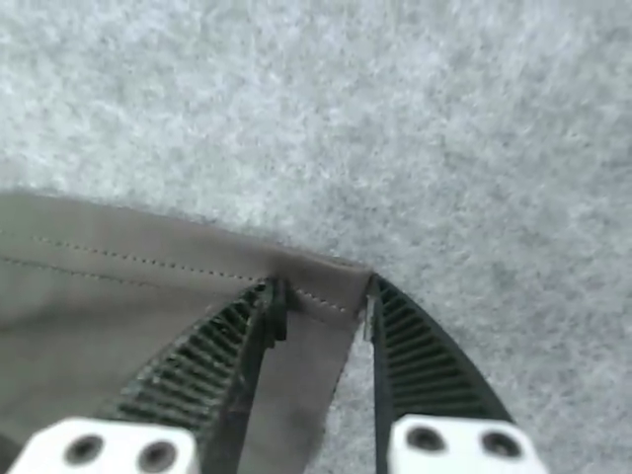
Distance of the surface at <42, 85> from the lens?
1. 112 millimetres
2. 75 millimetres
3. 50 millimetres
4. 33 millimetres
1
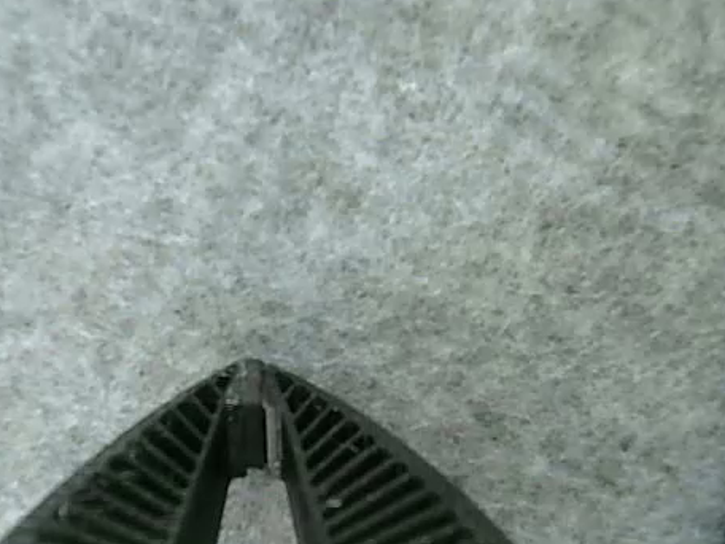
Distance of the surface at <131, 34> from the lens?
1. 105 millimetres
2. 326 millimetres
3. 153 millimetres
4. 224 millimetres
1
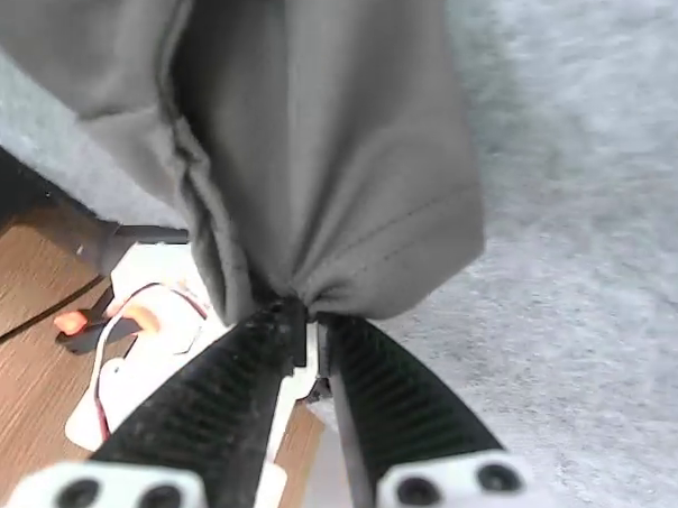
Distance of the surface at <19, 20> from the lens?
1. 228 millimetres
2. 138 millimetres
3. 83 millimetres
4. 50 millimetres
2
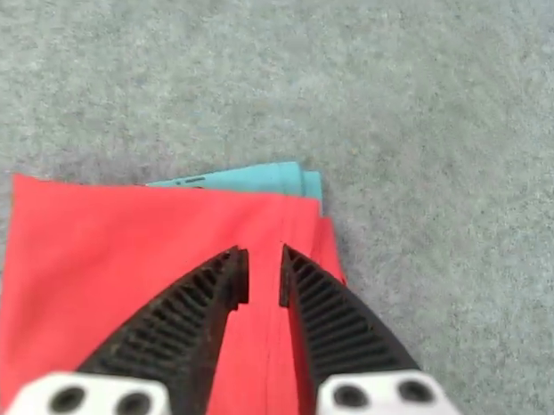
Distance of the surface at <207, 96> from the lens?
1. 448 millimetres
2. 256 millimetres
2
